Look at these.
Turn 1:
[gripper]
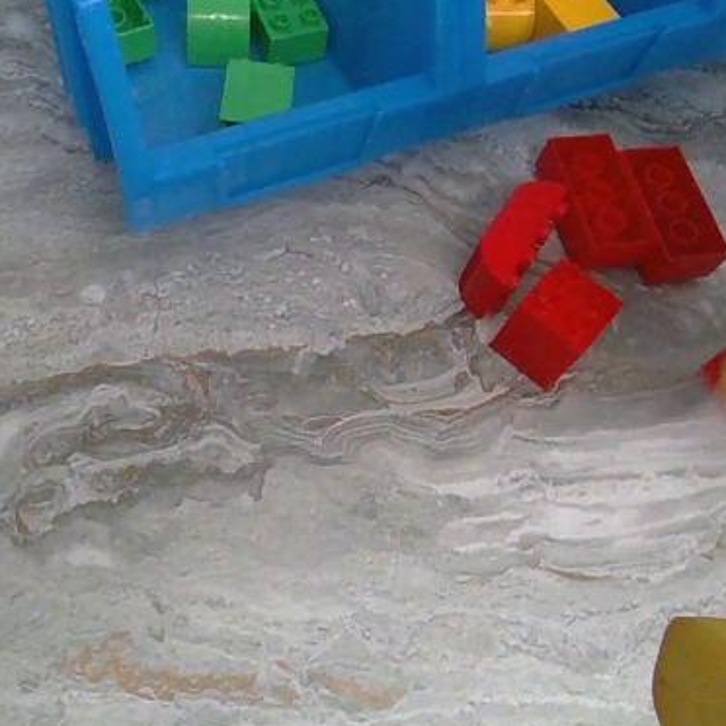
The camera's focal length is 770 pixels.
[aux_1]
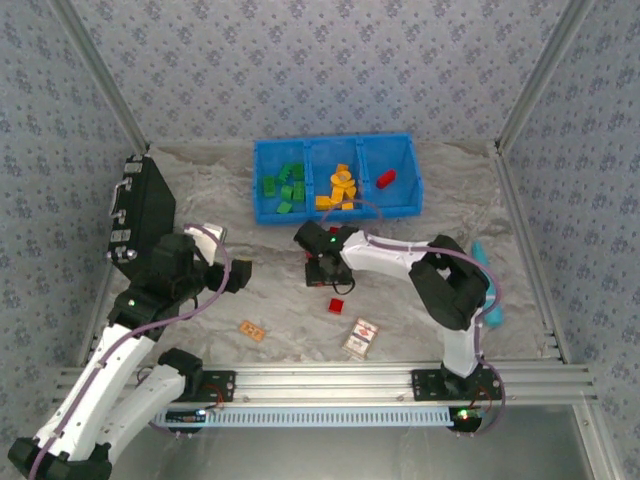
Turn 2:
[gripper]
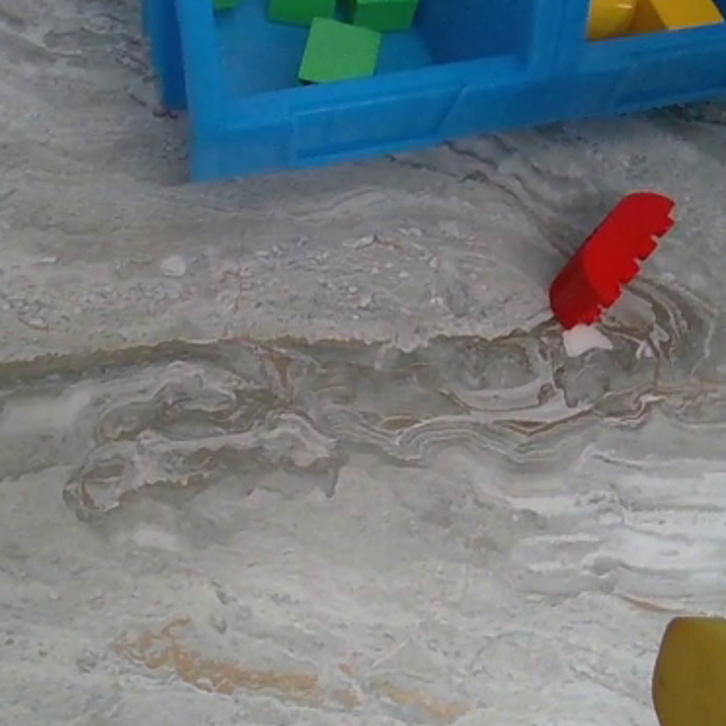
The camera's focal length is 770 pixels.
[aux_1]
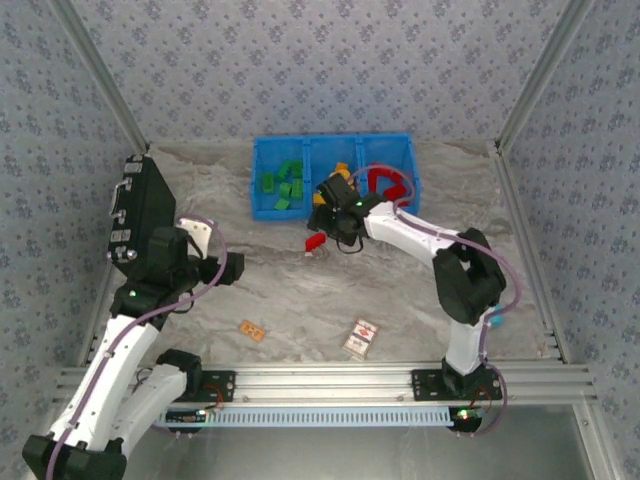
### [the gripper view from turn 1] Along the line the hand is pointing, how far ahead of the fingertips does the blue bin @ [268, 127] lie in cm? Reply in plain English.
25.6 cm or so.

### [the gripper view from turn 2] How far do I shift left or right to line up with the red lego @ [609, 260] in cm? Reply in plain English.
Close to 13.9 cm to the right.

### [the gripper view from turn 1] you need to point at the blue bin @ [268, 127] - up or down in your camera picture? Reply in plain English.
The answer is up.

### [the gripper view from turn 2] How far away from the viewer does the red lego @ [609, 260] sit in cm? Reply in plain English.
Depth: 31.0 cm.

